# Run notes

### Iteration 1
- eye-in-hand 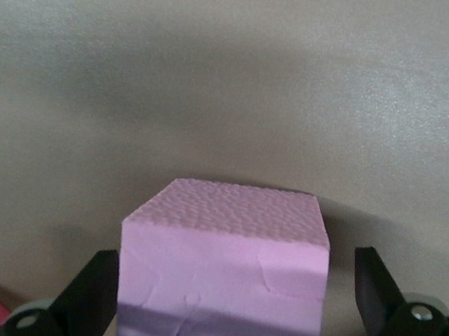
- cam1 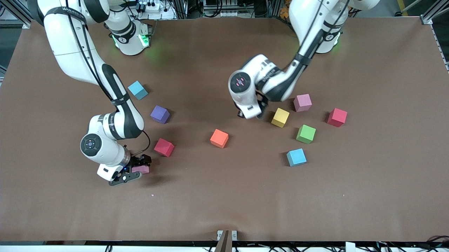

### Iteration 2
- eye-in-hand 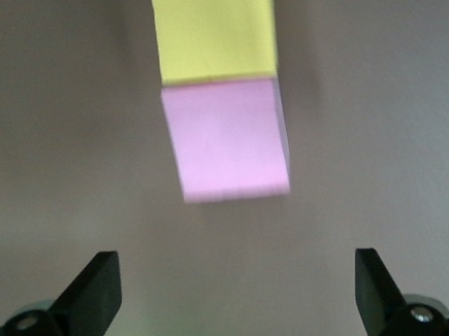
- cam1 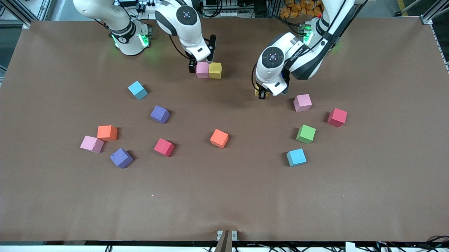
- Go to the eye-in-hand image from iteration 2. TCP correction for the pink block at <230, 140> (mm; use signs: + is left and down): [7, -36]
